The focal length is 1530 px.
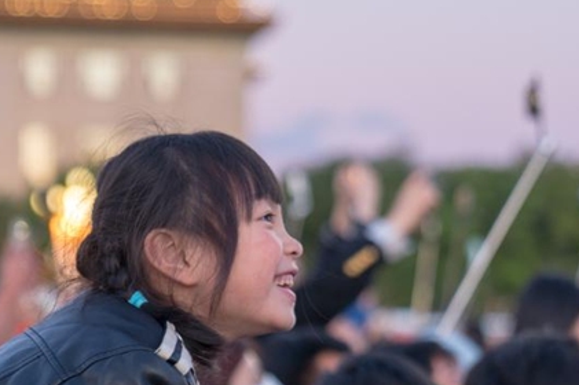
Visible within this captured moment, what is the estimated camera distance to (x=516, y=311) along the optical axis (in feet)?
23.4

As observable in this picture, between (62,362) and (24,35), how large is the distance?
6494 cm

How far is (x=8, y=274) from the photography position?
696 centimetres

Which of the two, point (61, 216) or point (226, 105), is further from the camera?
point (226, 105)

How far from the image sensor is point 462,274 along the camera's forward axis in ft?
140

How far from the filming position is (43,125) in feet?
223

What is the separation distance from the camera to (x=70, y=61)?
66.4 m

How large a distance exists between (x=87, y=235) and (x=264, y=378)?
344 cm

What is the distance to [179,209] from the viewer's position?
8.78 ft

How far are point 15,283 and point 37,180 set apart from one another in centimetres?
5279

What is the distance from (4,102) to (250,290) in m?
65.8

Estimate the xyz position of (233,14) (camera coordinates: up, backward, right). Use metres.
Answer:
(7.51, -65.33, -2.37)

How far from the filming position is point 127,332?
249cm

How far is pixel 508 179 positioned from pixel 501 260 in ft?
19.5

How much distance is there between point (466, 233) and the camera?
45604 millimetres

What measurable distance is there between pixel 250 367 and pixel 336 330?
2280 mm

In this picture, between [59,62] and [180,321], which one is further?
[59,62]

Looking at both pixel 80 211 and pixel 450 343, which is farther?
pixel 450 343

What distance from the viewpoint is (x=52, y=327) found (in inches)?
98.3

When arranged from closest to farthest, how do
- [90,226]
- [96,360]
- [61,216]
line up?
[96,360]
[90,226]
[61,216]

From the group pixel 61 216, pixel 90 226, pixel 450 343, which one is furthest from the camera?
pixel 450 343

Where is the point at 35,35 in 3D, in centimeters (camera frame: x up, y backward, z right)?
(667, -6608, -1077)

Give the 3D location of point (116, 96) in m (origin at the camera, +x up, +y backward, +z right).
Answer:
(4.18, -67.95, -7.57)
